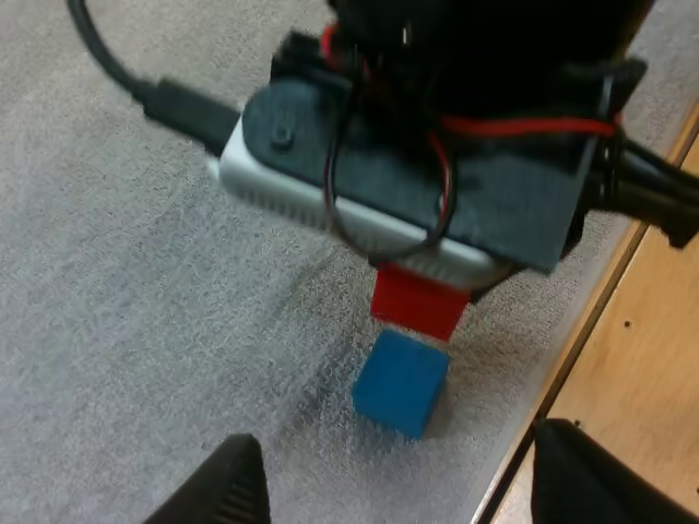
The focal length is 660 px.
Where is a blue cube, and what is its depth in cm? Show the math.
Pixel: (399, 384)
Endpoints: (383, 423), (419, 341)
Span in the image = √((419 - 383)² + (423 - 341)²) = 90 px
Physical span ≈ 5.0 cm
Depth = focal length × physical span / span in the image = 660 × 5.0 / 90 = 36.7 cm
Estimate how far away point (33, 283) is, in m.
0.43
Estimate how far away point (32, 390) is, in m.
0.40
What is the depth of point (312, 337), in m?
0.40
